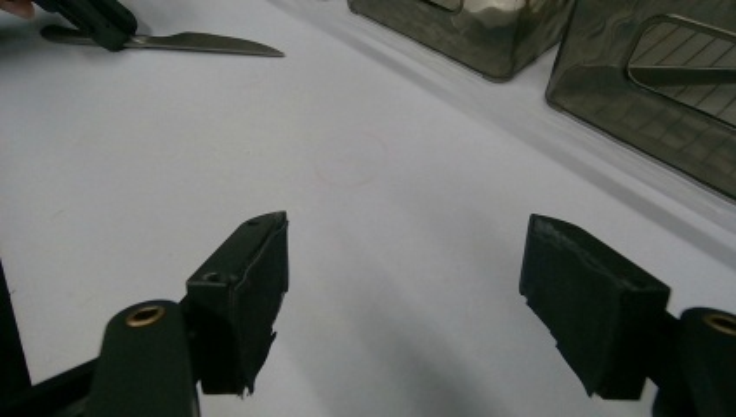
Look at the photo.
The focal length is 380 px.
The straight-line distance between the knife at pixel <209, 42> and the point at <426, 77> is 18 cm.
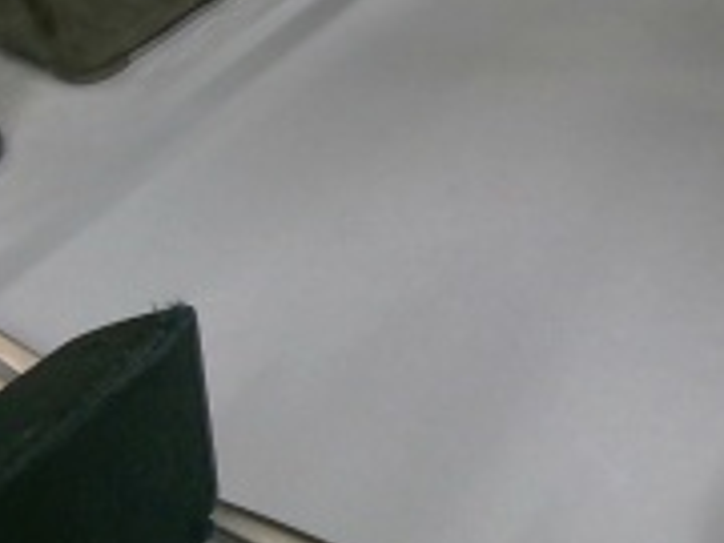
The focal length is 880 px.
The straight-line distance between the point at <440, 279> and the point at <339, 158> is 4 cm.
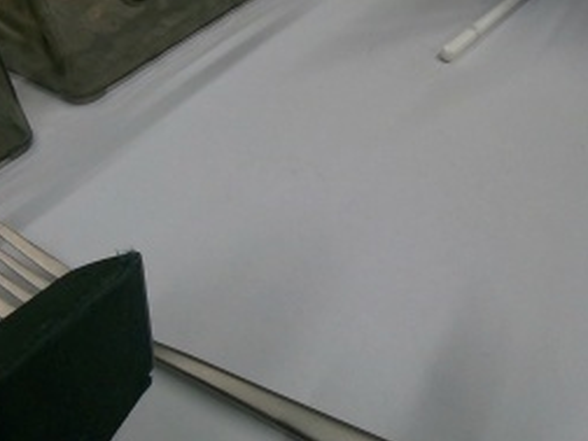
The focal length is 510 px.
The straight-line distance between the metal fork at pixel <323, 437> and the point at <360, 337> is 3 cm.
